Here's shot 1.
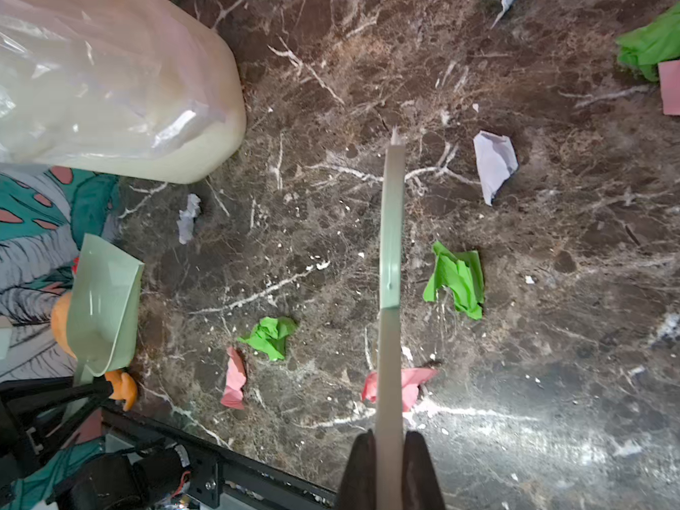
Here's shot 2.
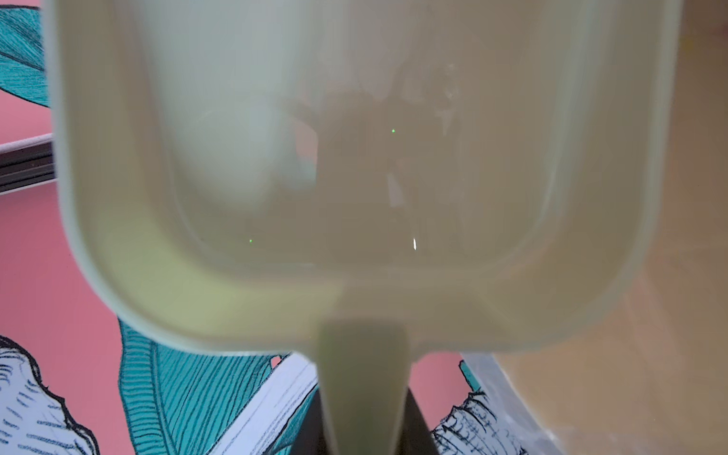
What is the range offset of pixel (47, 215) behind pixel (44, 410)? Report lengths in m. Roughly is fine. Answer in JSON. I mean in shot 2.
{"value_m": 0.06}
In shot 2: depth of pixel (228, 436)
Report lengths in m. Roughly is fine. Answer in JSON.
{"value_m": 0.35}
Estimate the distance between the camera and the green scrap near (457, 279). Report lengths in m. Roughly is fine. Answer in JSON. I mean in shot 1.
{"value_m": 0.30}
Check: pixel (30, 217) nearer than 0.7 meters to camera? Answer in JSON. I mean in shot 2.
{"value": true}
